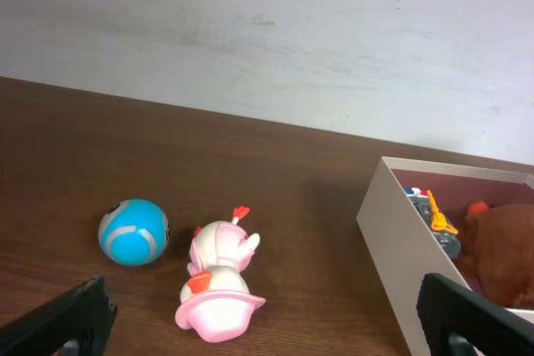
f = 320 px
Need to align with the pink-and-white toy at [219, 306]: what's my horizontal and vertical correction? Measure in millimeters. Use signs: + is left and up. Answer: (35, -109)
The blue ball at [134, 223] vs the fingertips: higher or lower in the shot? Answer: higher
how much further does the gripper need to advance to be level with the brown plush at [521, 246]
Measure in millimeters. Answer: 174
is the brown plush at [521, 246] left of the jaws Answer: no
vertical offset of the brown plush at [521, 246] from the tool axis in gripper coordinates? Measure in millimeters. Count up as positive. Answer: -120
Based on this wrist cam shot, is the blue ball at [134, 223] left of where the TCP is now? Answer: yes
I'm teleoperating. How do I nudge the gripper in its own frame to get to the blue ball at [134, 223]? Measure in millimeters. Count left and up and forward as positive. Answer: (111, -78, 151)
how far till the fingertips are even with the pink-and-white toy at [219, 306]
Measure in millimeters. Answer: 93
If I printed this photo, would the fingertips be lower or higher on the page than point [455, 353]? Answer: higher
